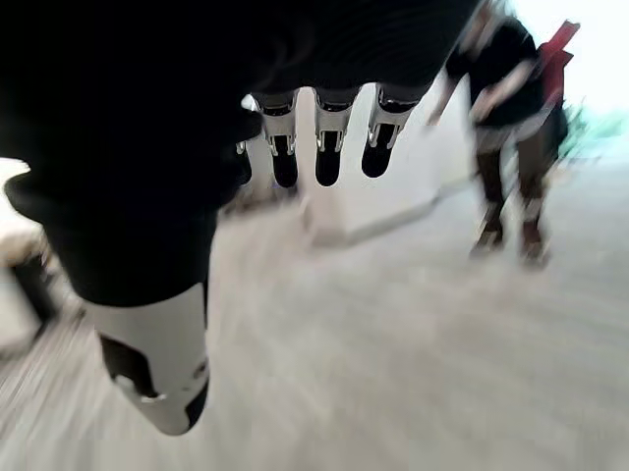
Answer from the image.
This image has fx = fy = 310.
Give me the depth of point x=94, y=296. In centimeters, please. ~7.2 centimeters
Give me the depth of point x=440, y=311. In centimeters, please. ~107.0 centimeters
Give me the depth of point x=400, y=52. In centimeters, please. ~6.2 centimeters
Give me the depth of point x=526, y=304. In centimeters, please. ~102.1 centimeters
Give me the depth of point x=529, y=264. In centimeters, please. ~127.0 centimeters
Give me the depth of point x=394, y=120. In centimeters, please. ~11.5 centimeters
